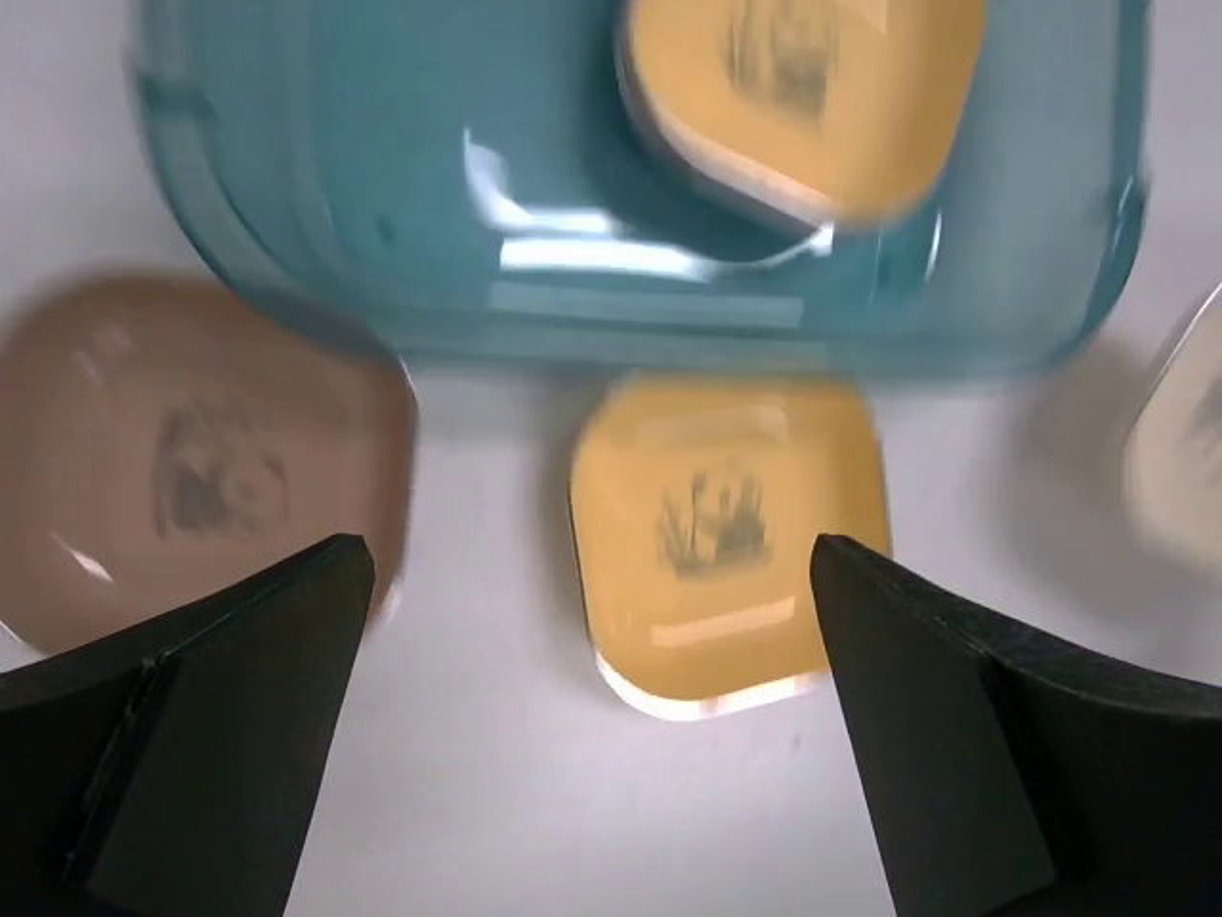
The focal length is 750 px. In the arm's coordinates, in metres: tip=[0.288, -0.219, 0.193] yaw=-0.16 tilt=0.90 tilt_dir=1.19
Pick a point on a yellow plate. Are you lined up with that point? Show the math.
Yellow plate: pixel (711, 482)
Spot straight below the gripper: (496, 501)
Offset right in the picture ≈ 0.099 m
Offset up in the picture ≈ 0.006 m
Picture right, in the arm's axes = (cos(yaw), sin(yaw)) = (cos(-0.16), sin(-0.16)) = (0.987, -0.159)
Picture up, in the arm's axes = (-sin(yaw), cos(yaw)) = (0.159, 0.987)
Move = offset right · picture right + offset up · picture up = 0.099 · (0.987, -0.159) + 0.006 · (0.159, 0.987) = (0.099, -0.010) m
Target = tip + move = (0.288, -0.219) + (0.099, -0.010) = (0.387, -0.229) m
Distance to move = √(0.099² + (-0.010)²) = 0.100 m
Lined up (within 0.02 m)? 0.100 ≥ 0.02, so no
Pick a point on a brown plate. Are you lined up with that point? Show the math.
Brown plate: pixel (188, 444)
Spot straight below the gripper: (496, 501)
Offset right in the picture ≈ -0.121 m
Offset up in the picture ≈ 0.025 m
Picture right, in the arm's axes = (cos(yaw), sin(yaw)) = (cos(-0.16), sin(-0.16)) = (0.987, -0.159)
Picture up, in the arm's axes = (-sin(yaw), cos(yaw)) = (0.159, 0.987)
Move = offset right · picture right + offset up · picture up = -0.121 · (0.987, -0.159) + 0.025 · (0.159, 0.987) = (-0.115, 0.044) m
Target = tip + move = (0.288, -0.219) + (-0.115, 0.044) = (0.173, -0.175) m
Distance to move = √((-0.115)² + 0.044²) = 0.123 m
Lined up (within 0.02 m)? 0.123 ≥ 0.02, so no
